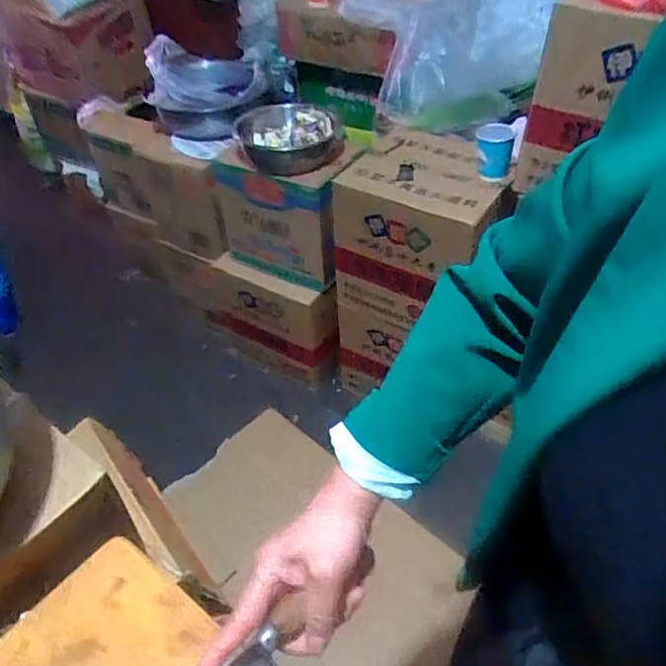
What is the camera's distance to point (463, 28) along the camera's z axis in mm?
1218

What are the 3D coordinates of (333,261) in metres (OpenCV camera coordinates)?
(0.001, -0.165, 1.326)

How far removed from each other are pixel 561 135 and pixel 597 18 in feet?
0.684

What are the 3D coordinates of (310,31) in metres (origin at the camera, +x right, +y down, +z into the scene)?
(-0.053, -0.713, 1.359)

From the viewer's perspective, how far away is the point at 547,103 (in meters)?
0.913

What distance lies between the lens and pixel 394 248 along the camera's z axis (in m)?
1.173

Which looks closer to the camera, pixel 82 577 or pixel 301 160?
pixel 82 577

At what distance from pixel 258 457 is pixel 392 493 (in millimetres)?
1028

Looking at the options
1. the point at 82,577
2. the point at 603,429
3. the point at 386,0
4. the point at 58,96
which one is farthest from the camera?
the point at 58,96

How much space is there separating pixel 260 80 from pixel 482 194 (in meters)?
0.753

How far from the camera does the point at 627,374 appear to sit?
216mm

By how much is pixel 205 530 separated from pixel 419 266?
75.1 cm

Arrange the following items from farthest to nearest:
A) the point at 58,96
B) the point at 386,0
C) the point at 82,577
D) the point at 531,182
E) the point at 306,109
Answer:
the point at 58,96
the point at 306,109
the point at 386,0
the point at 531,182
the point at 82,577

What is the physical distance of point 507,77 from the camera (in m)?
1.368

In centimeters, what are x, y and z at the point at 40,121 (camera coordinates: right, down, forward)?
(-102.8, -74.4, 201.8)

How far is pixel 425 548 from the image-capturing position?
1.256m

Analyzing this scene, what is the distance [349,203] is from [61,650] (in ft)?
3.058

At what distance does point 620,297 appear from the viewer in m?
0.229

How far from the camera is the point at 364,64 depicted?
5.033ft

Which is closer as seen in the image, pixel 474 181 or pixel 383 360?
pixel 474 181

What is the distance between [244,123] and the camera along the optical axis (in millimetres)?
1402

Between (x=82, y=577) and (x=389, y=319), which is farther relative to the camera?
(x=389, y=319)

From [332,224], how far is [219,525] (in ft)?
2.367
